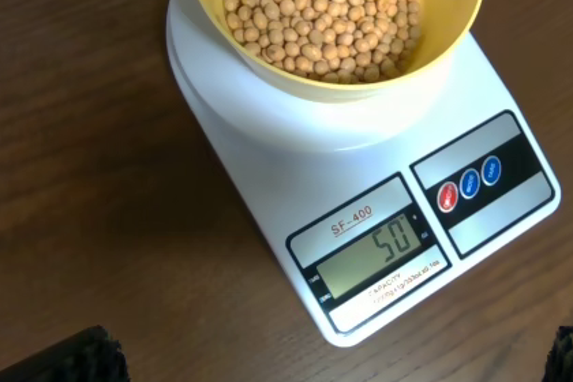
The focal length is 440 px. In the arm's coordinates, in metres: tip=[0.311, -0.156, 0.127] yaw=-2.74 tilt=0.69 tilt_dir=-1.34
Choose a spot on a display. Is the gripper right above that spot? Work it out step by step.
Display: at (344, 270)
Where the gripper would land: (299, 327)
Error right in the image ≈ 0.020 m
Error up in the image ≈ 0.027 m
Image right, in the arm's axes = (cos(yaw), sin(yaw)) = (cos(-2.74), sin(-2.74)) = (-0.920, -0.391)
Image up, in the arm's axes = (-sin(yaw), cos(yaw)) = (0.391, -0.920)
Move = error right × image right + error up × image up = 0.020 × (-0.920, -0.391) + 0.027 × (0.391, -0.920) = (-0.008, -0.033) m
New position = tip + move = (0.311, -0.156) + (-0.008, -0.033) = (0.303, -0.189) m
Length of the move = √((-0.008)² + (-0.033)²) = 0.034 m
Lined up (within 0.02 m)? 0.034 ≥ 0.02, so no
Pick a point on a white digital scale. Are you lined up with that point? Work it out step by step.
White digital scale: at (384, 212)
Where the gripper would land: (299, 327)
Error right in the image ≈ 0.039 m
Error up in the image ≈ 0.057 m
Image right, in the arm's axes = (cos(yaw), sin(yaw)) = (cos(-2.74), sin(-2.74)) = (-0.920, -0.391)
Image up, in the arm's axes = (-sin(yaw), cos(yaw)) = (0.391, -0.920)
Move = error right × image right + error up × image up = 0.039 × (-0.920, -0.391) + 0.057 × (0.391, -0.920) = (-0.014, -0.068) m
New position = tip + move = (0.311, -0.156) + (-0.014, -0.068) = (0.297, -0.224) m
Length of the move = √((-0.014)² + (-0.068)²) = 0.069 m
Lined up (within 0.02 m)? 0.069 ≥ 0.02, so no
